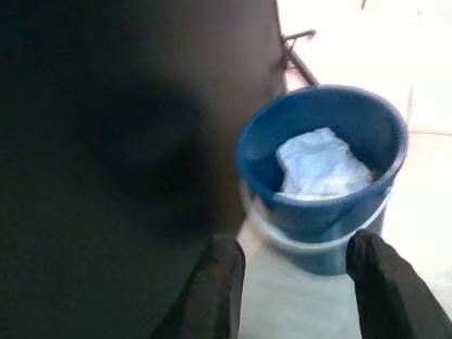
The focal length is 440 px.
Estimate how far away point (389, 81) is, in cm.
122.5
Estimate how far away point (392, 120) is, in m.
0.74
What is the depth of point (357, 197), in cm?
64.4
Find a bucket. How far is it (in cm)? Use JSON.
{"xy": [322, 177], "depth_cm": 85.2}
